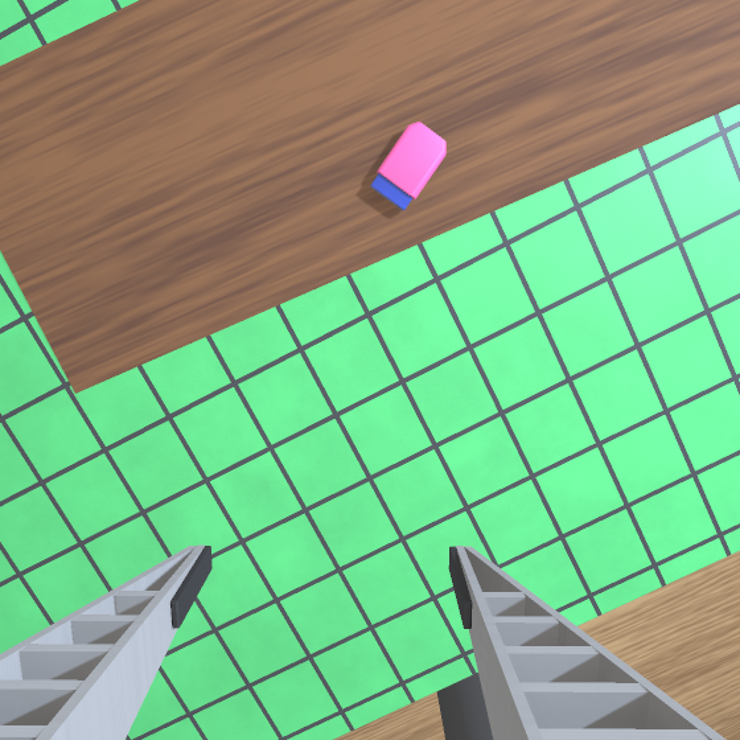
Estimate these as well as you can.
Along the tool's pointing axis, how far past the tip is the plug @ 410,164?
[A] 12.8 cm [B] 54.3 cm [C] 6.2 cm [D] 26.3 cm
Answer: D
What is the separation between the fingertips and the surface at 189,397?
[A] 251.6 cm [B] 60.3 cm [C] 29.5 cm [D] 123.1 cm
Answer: C
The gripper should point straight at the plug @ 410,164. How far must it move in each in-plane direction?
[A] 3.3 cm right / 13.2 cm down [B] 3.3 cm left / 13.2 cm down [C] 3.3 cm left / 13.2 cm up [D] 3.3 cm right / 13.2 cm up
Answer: D
